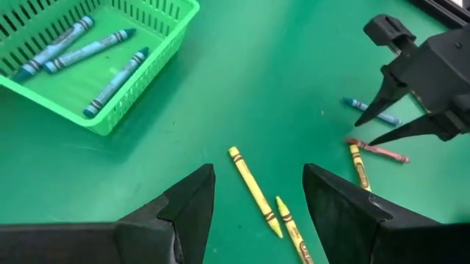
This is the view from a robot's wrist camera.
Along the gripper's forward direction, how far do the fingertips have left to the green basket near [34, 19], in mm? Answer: That'd be 115 millimeters.
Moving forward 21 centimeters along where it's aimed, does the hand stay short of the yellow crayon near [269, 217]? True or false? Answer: false
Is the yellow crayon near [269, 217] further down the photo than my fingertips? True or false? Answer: True.
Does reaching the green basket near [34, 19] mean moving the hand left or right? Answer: Hmm, left.
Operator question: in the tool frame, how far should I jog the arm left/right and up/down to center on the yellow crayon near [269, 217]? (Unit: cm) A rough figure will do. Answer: It's 2 centimeters right and 9 centimeters down in the gripper's frame.
